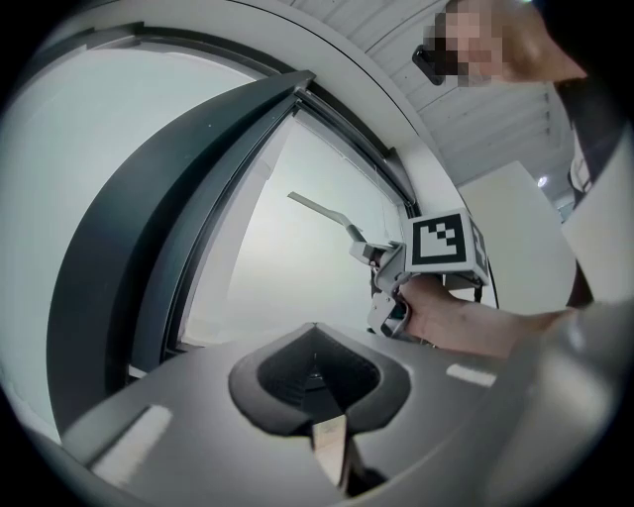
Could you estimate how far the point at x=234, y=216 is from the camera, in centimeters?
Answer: 24.6 cm.
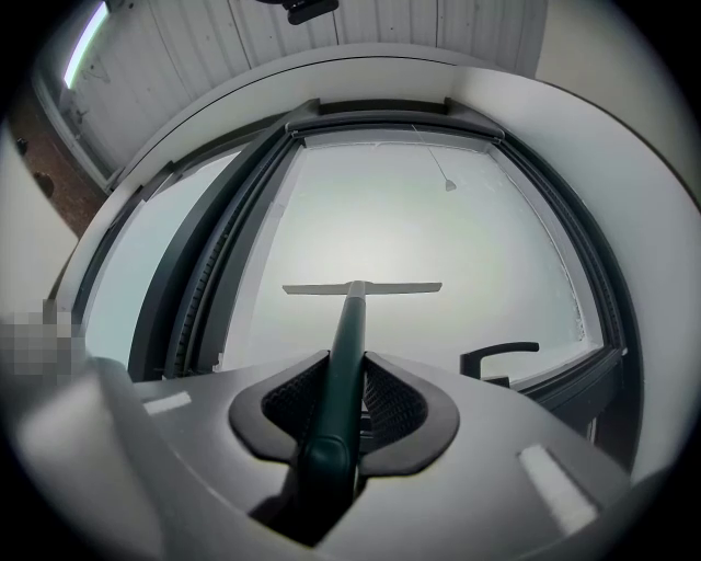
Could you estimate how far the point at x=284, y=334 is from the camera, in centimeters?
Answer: 23.8 cm.
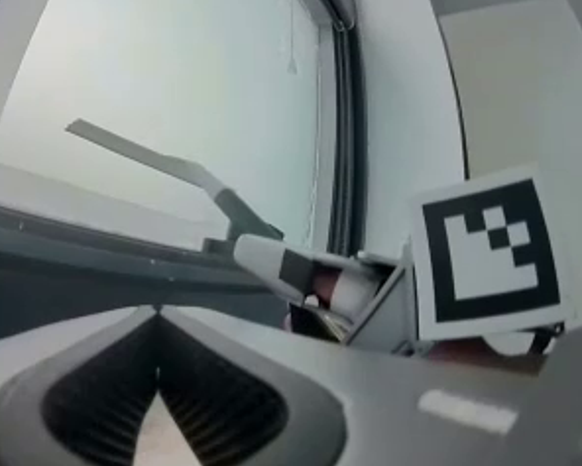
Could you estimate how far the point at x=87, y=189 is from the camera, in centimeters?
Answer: 23.4 cm.
